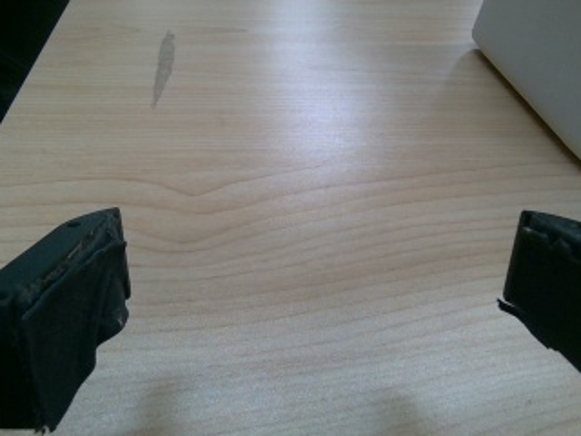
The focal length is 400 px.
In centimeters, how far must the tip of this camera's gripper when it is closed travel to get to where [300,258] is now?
3.4

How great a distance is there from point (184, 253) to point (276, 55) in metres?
0.17

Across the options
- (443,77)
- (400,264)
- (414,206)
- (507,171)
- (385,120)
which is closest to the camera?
(400,264)

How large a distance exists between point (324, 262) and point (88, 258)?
0.09 metres

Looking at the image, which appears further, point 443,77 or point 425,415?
point 443,77

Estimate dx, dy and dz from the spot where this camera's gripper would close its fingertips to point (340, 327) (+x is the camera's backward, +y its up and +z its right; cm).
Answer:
(-1.6, -2.8, 1.1)

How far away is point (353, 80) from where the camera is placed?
0.24 meters

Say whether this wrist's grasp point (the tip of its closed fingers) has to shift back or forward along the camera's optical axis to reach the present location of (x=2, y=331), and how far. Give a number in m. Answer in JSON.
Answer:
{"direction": "back", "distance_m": 0.058}

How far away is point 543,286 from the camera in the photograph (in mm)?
82

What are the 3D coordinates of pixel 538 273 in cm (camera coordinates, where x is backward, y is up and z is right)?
(-8.3, -1.1, 5.1)

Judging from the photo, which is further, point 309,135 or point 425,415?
point 309,135

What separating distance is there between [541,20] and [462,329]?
0.18m

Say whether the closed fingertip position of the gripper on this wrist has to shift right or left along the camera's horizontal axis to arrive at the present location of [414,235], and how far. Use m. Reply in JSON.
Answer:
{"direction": "right", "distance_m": 0.045}

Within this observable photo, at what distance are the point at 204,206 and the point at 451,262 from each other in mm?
99

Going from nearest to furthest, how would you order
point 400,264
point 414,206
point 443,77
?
1. point 400,264
2. point 414,206
3. point 443,77

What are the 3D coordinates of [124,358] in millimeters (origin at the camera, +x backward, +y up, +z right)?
(-115, -42, -50)

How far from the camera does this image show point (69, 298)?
0.223 ft

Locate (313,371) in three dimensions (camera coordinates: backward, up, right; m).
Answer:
(-0.119, -0.046, 0.007)

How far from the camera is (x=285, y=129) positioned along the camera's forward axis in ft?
0.66

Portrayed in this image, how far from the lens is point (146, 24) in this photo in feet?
0.90

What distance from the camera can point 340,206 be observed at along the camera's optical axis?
0.551 ft

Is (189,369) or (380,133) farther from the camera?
(380,133)

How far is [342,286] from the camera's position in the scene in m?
0.14

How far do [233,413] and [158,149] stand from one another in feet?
0.40

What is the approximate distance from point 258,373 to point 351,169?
10.4 cm

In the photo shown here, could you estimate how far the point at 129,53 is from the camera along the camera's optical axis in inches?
9.51

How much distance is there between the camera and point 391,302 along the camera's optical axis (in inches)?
5.45
